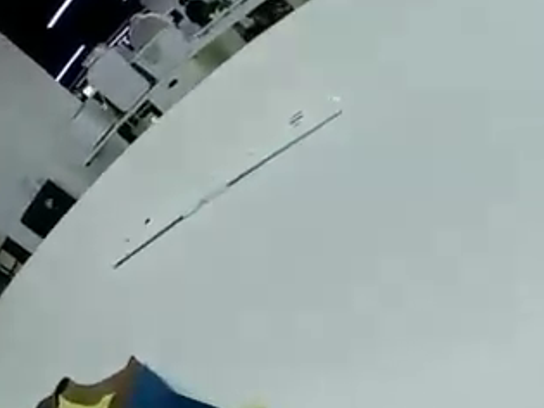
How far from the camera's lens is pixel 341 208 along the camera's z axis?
0.656ft

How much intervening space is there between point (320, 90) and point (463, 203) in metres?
0.221

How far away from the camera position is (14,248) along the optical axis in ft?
9.090

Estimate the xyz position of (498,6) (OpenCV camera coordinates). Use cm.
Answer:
(19.6, -17.6, 23.5)

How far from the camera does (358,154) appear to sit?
0.224 metres

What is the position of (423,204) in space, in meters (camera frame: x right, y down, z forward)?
(0.072, -0.001, 0.162)

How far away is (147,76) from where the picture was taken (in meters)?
2.161

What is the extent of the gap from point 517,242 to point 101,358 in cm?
30.0

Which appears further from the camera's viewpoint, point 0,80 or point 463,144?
point 0,80

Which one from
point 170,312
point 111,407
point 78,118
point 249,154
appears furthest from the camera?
point 78,118

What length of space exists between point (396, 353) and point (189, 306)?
15.0cm

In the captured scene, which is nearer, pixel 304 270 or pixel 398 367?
pixel 398 367

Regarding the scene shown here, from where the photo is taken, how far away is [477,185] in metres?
0.147

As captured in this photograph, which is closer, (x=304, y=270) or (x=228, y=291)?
(x=304, y=270)

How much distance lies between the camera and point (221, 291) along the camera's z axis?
0.219 metres

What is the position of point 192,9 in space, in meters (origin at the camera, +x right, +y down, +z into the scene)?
(-1.100, -2.981, 4.863)

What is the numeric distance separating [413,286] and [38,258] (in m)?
1.147

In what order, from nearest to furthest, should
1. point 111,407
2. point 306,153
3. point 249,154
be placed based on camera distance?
point 111,407 → point 306,153 → point 249,154

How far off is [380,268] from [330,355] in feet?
0.142

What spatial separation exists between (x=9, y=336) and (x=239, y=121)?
0.675 m

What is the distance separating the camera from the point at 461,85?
201 mm

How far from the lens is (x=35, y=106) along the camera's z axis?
8.209ft

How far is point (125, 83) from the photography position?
212.6cm
